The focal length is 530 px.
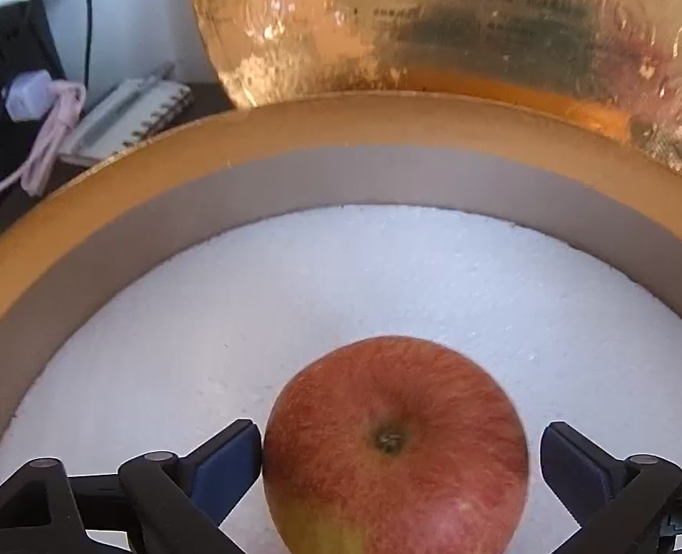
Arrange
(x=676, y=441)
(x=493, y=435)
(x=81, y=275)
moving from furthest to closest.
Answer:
(x=81, y=275) > (x=676, y=441) > (x=493, y=435)

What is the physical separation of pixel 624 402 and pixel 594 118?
0.155m

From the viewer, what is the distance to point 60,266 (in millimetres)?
237

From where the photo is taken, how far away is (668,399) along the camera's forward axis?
212 mm

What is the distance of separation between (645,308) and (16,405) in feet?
1.070

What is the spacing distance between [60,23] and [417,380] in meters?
0.504

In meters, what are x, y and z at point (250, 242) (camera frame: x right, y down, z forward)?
(-0.050, -0.019, 0.291)

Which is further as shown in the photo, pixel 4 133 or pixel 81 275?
pixel 4 133

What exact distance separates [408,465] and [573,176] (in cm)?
18.7

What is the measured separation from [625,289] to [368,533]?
0.205 m

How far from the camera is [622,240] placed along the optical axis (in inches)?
9.40

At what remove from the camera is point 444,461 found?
0.364 ft

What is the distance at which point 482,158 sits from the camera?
258 mm

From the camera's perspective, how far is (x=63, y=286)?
0.244 m

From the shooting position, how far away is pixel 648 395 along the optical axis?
21.5cm

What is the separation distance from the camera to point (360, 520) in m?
0.107

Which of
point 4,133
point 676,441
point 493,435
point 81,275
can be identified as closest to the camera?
point 493,435

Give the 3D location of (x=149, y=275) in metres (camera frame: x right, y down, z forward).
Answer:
(-0.106, -0.002, 0.282)

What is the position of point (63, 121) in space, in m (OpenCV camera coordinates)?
(-0.220, -0.123, 0.366)

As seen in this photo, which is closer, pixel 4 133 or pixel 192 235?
pixel 192 235

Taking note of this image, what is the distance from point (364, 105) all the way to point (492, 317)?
12.5 centimetres

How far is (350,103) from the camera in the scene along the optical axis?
265 millimetres

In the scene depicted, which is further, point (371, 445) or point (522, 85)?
point (522, 85)
